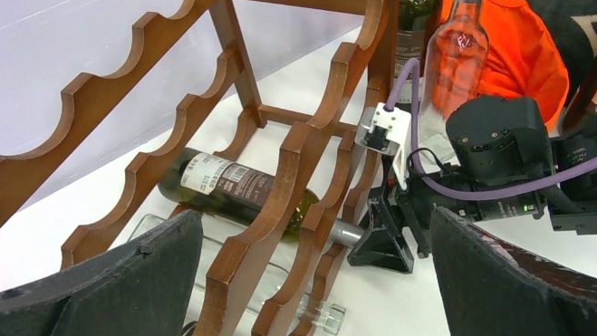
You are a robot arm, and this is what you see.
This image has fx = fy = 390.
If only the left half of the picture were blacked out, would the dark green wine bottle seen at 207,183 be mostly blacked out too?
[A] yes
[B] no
[A]
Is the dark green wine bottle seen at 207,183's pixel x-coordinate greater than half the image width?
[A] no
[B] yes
[A]
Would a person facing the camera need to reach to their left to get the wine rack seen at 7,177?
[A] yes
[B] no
[B]
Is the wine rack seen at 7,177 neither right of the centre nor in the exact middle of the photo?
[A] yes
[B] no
[A]
